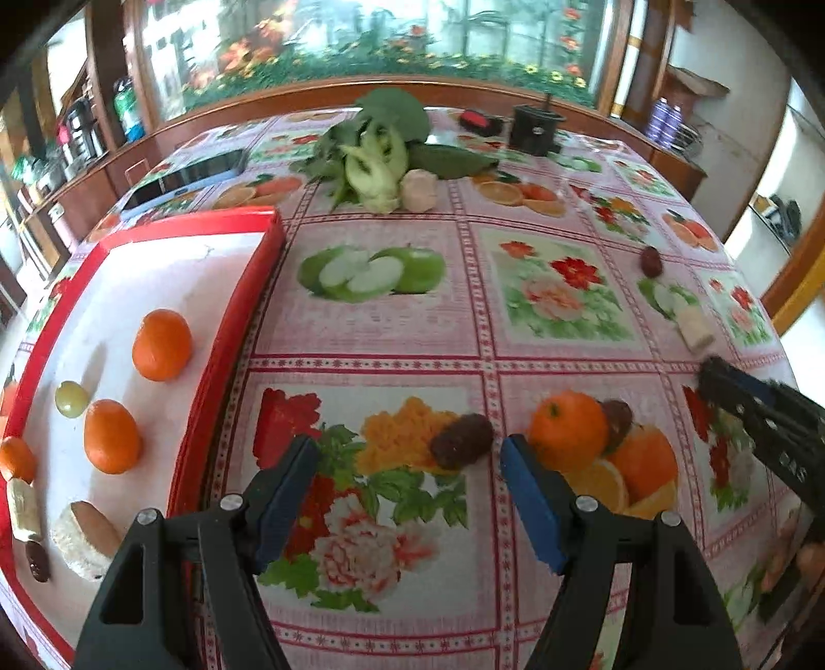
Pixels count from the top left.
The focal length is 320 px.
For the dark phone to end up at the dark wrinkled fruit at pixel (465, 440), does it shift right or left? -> right
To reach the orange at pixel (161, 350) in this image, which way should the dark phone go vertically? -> down
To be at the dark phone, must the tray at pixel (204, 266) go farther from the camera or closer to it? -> farther
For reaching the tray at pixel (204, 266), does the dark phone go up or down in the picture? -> down
